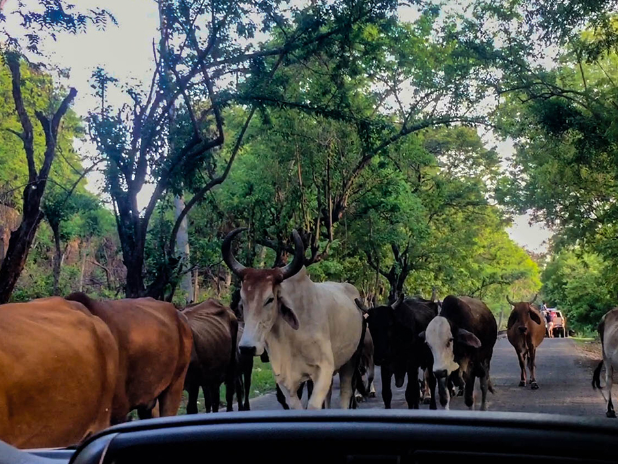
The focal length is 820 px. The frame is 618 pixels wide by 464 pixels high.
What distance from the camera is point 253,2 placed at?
13826mm

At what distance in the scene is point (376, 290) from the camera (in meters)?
26.7

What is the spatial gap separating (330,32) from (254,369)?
8.76 meters

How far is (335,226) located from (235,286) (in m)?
3.71

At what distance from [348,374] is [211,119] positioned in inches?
341

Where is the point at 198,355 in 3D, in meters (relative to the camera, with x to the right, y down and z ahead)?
(-1.29, 1.45, 9.62)

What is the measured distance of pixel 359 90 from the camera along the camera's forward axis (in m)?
21.7

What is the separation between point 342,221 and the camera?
74.8 ft

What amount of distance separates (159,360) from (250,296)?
53.9 inches

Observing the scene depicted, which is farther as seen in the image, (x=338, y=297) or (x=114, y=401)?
(x=338, y=297)

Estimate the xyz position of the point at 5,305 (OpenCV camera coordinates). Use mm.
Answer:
(-2015, 491, 5432)

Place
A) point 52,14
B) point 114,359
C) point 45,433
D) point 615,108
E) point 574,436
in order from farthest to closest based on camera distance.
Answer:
1. point 615,108
2. point 52,14
3. point 114,359
4. point 45,433
5. point 574,436

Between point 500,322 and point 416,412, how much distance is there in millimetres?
53971

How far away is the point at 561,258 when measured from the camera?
40.3 m

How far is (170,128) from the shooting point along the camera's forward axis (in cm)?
1471

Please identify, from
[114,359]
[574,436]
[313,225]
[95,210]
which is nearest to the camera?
[574,436]

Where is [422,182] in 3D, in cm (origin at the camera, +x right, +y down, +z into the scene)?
(384, -167, 2797)

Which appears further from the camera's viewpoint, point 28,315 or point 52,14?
point 52,14

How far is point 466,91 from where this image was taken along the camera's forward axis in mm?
19911

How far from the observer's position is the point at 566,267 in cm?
3883

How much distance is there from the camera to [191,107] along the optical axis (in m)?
14.3

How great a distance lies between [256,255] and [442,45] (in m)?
7.71

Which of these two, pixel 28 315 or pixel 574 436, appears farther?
pixel 28 315
